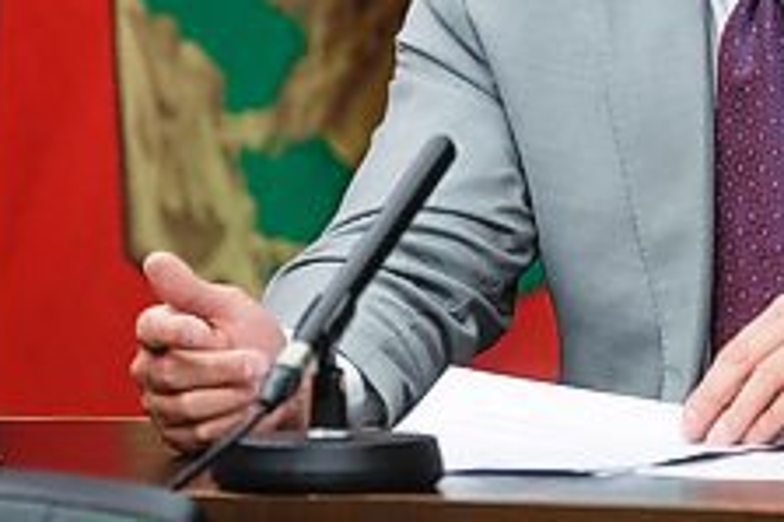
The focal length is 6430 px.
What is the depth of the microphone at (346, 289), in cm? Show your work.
Edges: (452, 141), (266, 406)
True size parallel to the image plane ≈ 19.7 cm
Size in pixels = √((452 − 266)² + (406 − 141)²) = 324 px
Depth = focal length × true size / size in pixels = 6430 × 19.7 / 324 = 391.0 cm
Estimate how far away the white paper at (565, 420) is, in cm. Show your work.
Edges: (397, 428), (734, 451)
True size parallel to the image plane ≈ 23.2 cm
Size in pixels = √((734 − 397)² + (451 − 428)²) = 338 px
Depth = focal length × true size / size in pixels = 6430 × 23.2 / 338 = 441.3 cm
